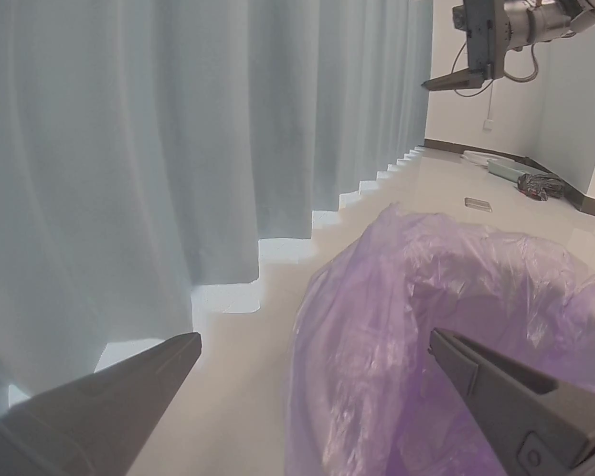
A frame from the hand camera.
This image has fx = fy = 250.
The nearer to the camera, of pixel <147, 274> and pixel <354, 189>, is pixel <147, 274>.
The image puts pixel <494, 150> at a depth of 178 cm.
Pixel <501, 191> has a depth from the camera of 105 cm.
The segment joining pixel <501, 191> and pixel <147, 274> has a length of 150 cm.
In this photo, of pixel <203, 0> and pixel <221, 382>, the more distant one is pixel <221, 382>.
